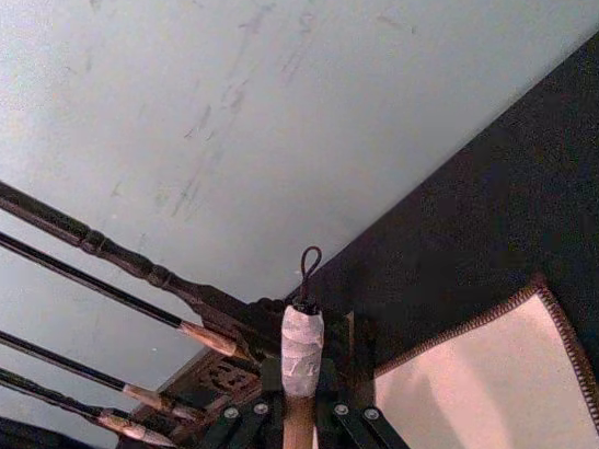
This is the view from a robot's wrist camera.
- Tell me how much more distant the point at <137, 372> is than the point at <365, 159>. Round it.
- 32 cm
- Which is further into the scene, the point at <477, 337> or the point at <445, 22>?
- the point at <445, 22>
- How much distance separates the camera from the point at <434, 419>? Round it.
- 24 cm
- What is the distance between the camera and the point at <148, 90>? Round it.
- 34 cm
